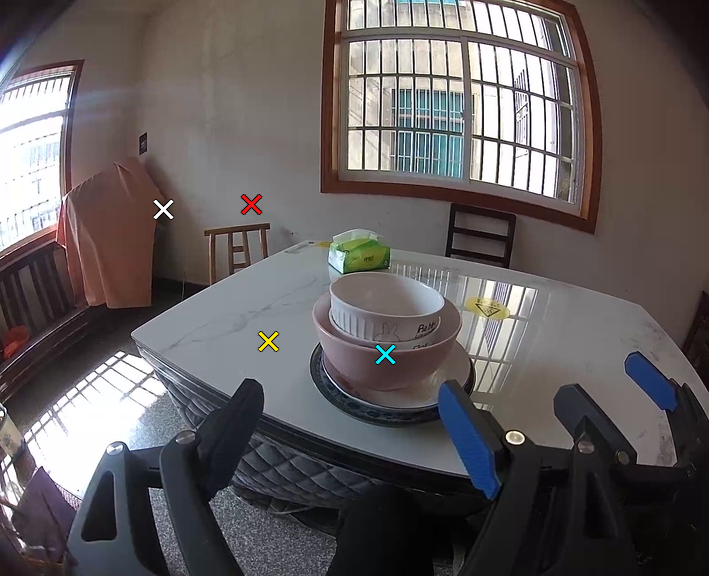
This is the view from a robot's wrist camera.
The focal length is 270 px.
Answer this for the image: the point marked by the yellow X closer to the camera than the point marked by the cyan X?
No.
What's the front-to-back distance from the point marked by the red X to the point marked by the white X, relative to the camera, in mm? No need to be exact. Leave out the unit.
242
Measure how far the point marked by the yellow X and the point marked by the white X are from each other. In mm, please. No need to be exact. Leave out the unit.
2164
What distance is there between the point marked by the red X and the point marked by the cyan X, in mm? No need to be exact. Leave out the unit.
1620
